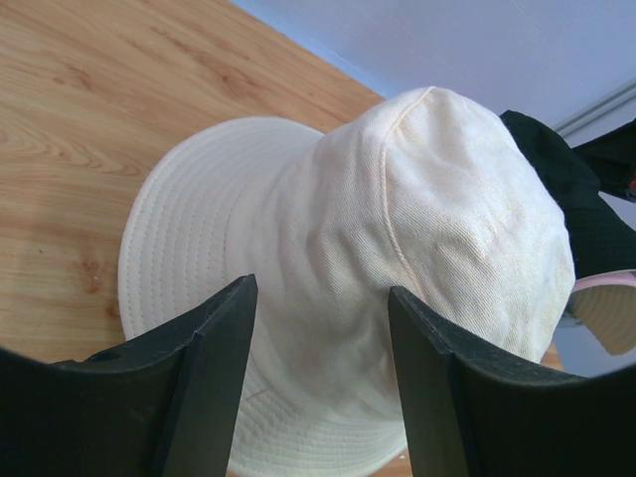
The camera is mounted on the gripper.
(1) Along the viewing direction, how far away is the spot at pixel (240, 260)?
Solution: 184 millimeters or so.
(2) Tell me how far into the scene the spot at pixel (373, 319) sits, measured from the camera.
Solution: Looks like 157 millimeters.
(3) What's the distance from my viewpoint to the spot at pixel (366, 207)?
Solution: Close to 148 millimeters.
(4) Estimate the distance from the camera to the spot at pixel (56, 71).
Solution: The spot at pixel (56, 71) sits about 324 millimeters away.
(5) Depth to the spot at pixel (396, 432), please.
Solution: The depth is 258 millimeters.
